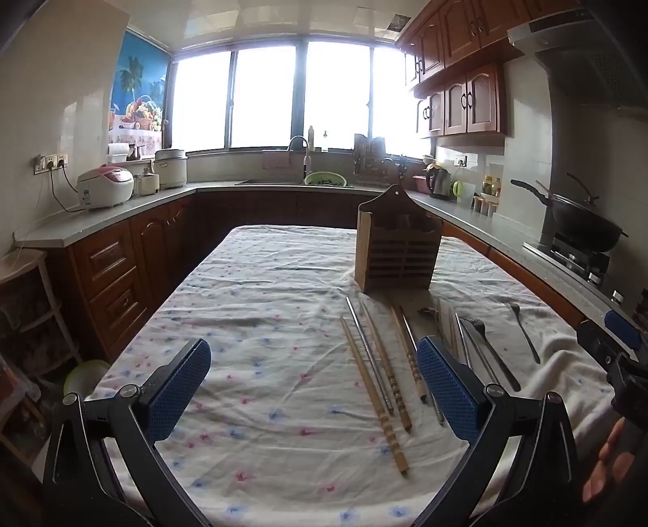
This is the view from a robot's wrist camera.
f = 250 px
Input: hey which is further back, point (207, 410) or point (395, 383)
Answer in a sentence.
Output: I think point (395, 383).
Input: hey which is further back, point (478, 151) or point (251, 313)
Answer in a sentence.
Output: I think point (478, 151).
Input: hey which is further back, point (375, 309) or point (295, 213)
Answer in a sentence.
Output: I think point (295, 213).
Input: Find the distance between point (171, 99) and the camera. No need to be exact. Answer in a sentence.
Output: I'd estimate 1846 millimeters.
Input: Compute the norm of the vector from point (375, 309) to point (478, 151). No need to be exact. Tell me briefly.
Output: Straight line: 1743 millimeters.
